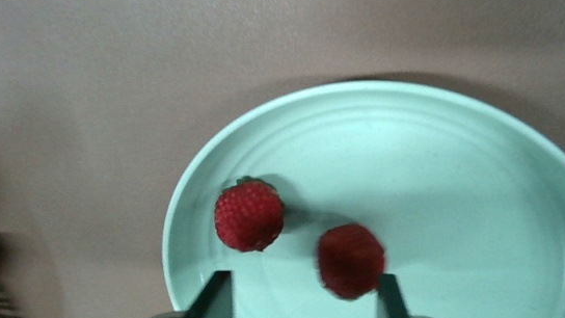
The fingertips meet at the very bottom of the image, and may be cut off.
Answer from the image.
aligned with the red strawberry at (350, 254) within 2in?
yes
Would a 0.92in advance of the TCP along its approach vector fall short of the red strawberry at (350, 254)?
no
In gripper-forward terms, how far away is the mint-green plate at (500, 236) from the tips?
1.4cm
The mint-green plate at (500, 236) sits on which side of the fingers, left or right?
right
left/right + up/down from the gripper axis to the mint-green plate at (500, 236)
right by 8.5cm, up by 2.6cm
